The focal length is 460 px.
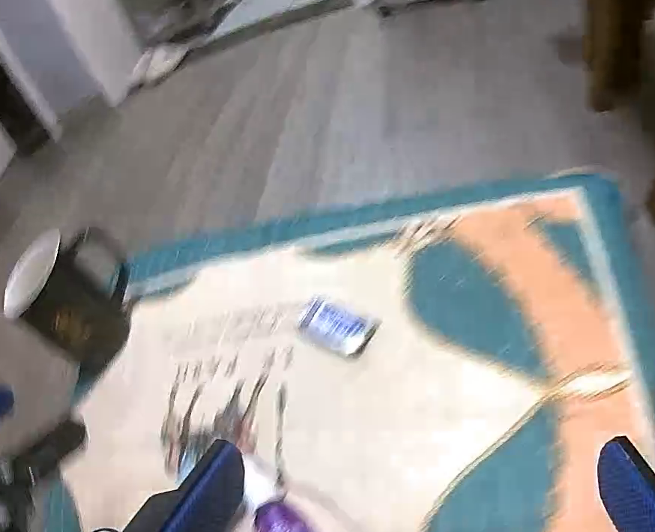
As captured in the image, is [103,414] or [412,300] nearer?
[412,300]

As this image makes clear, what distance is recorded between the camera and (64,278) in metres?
0.359

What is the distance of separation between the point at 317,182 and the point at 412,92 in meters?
0.314

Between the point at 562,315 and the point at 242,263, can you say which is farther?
the point at 242,263

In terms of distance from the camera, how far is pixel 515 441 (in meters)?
0.238

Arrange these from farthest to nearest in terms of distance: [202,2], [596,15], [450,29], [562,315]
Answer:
[202,2] > [450,29] > [596,15] > [562,315]

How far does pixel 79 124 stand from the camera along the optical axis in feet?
6.196

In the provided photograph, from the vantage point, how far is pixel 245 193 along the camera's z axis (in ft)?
3.020

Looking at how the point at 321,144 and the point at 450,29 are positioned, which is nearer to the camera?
the point at 321,144

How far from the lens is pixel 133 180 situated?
47.14 inches

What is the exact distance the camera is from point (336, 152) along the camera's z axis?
2.944 ft

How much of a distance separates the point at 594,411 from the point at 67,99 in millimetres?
2302

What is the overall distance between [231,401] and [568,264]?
26.8cm

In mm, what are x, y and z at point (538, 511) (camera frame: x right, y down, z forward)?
(112, 134, 207)

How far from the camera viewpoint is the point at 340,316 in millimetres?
333

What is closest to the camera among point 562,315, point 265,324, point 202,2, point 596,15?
point 562,315

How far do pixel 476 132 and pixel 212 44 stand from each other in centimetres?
143.9

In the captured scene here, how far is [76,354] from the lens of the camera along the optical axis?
38.7 cm

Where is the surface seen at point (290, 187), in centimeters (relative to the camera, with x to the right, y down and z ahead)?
(-7.3, -14.9, 87.4)

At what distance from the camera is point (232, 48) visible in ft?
5.329

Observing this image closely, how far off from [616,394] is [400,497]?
14.5cm

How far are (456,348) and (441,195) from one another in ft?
0.479

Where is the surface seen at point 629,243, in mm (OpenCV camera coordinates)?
(218, -22, 286)
